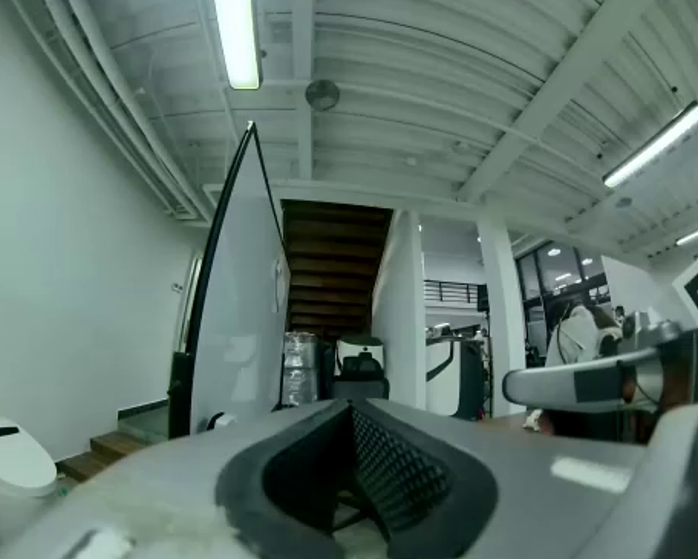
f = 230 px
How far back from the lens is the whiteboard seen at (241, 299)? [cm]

It's 58 cm away.

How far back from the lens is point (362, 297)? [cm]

It's 334 cm away.

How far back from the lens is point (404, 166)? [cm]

It's 209 cm away.

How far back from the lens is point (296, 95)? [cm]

It's 127 cm away.

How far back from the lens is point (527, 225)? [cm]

It's 236 cm away.

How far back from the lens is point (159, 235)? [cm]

It's 211 cm away.

